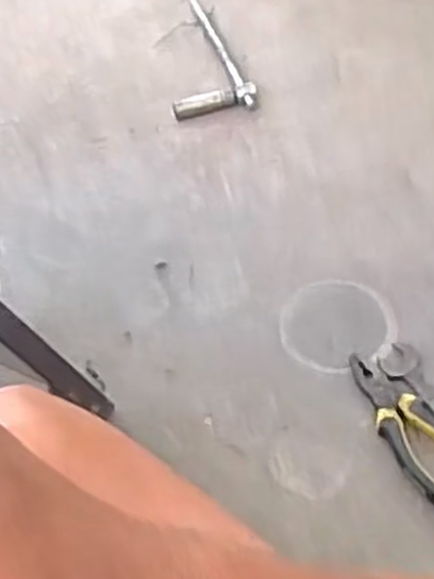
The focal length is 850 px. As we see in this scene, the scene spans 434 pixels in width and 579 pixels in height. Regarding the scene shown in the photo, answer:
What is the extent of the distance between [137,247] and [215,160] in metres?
0.149

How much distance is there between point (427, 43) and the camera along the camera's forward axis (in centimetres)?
109.9

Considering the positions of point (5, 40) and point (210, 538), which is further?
point (5, 40)

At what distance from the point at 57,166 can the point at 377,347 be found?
45.1 centimetres

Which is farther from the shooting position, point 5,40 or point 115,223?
point 5,40

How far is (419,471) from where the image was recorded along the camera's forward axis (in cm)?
76.2

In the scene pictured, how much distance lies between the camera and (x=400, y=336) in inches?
33.78

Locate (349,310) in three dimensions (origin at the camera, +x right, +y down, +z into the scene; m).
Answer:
(0.138, 0.022, 0.873)

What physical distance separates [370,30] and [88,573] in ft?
3.439

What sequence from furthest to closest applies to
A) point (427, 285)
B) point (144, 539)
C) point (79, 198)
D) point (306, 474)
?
point (79, 198), point (427, 285), point (306, 474), point (144, 539)

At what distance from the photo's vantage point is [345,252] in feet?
3.044

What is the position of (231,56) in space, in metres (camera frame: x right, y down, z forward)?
(0.019, -0.302, 1.107)

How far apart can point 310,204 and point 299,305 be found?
144mm

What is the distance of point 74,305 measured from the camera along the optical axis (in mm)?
913

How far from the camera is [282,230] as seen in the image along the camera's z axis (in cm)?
95.0

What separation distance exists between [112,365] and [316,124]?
1.310 feet

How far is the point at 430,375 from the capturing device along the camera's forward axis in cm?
82.7

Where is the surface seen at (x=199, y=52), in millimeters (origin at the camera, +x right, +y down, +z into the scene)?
(-22, -309, 1113)

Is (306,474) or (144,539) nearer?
(144,539)

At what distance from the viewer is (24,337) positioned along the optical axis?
724 millimetres

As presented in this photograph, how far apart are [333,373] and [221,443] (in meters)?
0.130

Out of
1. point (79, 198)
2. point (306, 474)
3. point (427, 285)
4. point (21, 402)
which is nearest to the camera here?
point (21, 402)

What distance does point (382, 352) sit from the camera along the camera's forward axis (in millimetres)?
839
